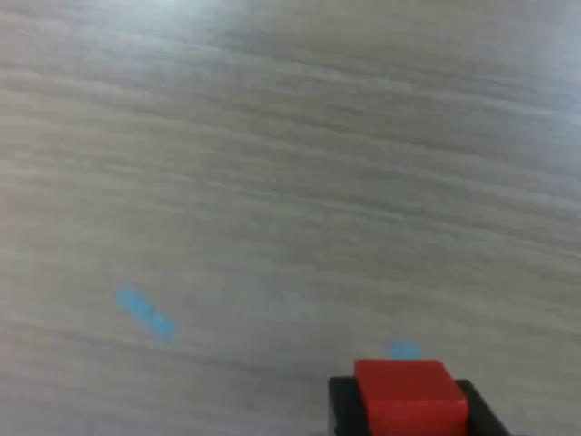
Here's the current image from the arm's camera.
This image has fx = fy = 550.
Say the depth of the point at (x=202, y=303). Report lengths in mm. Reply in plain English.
Its depth is about 195 millimeters.

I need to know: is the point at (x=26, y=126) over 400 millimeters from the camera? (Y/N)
N

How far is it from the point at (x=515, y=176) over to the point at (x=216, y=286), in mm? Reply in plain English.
Around 106 millimeters, point to point.

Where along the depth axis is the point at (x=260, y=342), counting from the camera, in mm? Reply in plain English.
198 millimeters from the camera.

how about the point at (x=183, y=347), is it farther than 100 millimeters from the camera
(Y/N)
Y

